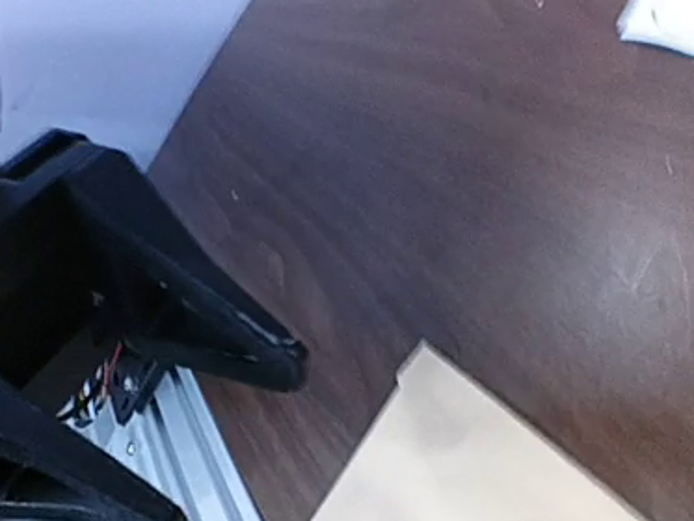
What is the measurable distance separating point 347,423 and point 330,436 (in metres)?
0.011

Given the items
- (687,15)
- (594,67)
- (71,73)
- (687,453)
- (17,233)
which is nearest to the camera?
(17,233)

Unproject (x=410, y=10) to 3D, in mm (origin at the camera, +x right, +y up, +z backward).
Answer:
(41, 153, -367)

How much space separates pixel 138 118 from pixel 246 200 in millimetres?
286

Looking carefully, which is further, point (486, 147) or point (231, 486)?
point (231, 486)

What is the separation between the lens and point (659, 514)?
167 millimetres

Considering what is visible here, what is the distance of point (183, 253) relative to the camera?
147 mm

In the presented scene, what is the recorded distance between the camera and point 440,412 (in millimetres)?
245

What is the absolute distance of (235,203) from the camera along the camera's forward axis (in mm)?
438

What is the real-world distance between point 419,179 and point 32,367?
7.95 inches

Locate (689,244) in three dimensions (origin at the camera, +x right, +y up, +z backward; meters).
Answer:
(0.116, 0.008, -0.194)

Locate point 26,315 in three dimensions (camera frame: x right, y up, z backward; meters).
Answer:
(-0.088, -0.014, -0.158)

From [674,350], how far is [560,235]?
0.219 ft

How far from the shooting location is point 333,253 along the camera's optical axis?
0.334 m

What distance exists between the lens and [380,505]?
0.247 m

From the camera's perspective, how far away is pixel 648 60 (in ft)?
0.755

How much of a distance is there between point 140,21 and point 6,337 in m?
0.522

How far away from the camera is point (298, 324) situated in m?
0.334

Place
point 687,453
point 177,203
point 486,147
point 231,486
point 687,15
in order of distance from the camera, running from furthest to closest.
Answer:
point 177,203
point 231,486
point 486,147
point 687,15
point 687,453

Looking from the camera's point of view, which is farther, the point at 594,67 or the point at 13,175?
the point at 594,67

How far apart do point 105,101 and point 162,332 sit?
0.520 m

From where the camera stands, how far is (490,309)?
24.7cm

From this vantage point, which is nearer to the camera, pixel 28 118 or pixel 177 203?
pixel 177 203
